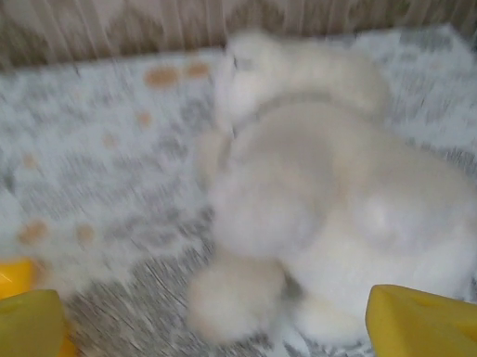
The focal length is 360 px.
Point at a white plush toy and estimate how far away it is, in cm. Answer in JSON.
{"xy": [338, 195], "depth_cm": 16.8}
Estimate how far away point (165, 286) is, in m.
0.259
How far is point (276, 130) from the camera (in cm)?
20.0
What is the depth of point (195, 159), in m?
0.329
